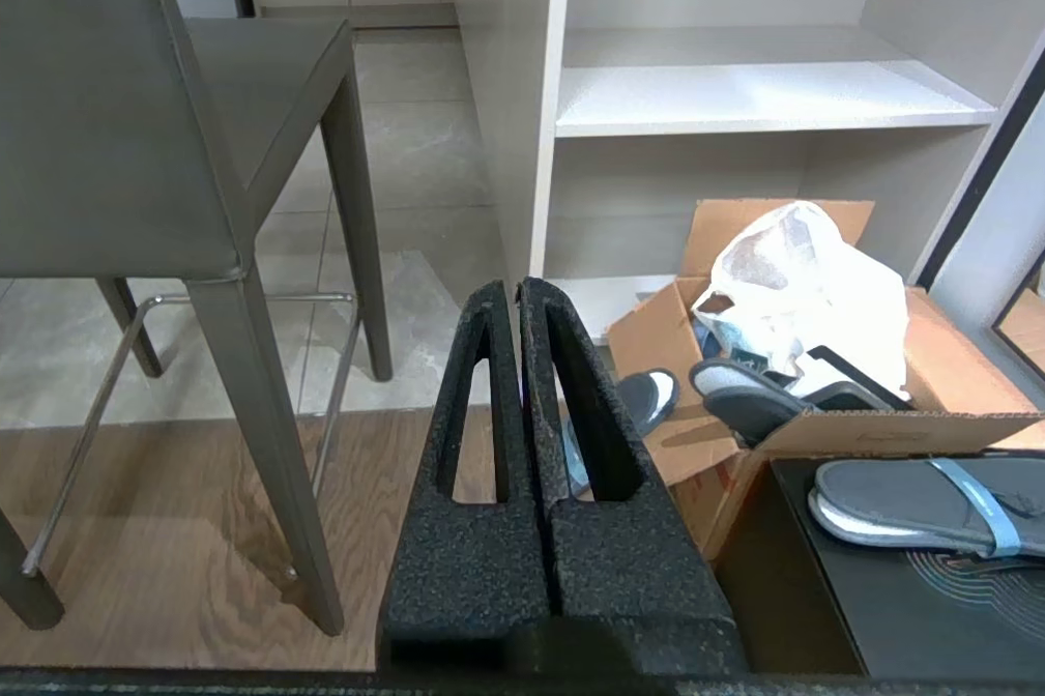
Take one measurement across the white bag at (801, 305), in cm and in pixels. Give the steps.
Actual size: about 25.7 cm
Edge pixels: (729, 243), (903, 391)
Size in the image = sqrt((903 - 729)^2 + (391 - 243)^2) = 228 px
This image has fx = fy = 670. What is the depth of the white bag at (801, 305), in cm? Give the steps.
Distance = focal length * actual size / size in the image = 670 * 25.7 / 228 = 75.5 cm
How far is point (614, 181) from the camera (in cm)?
116.0
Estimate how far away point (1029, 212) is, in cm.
78.1
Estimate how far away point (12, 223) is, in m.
0.397
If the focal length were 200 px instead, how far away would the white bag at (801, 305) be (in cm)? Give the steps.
Distance = focal length * actual size / size in the image = 200 * 25.7 / 228 = 22.5 cm
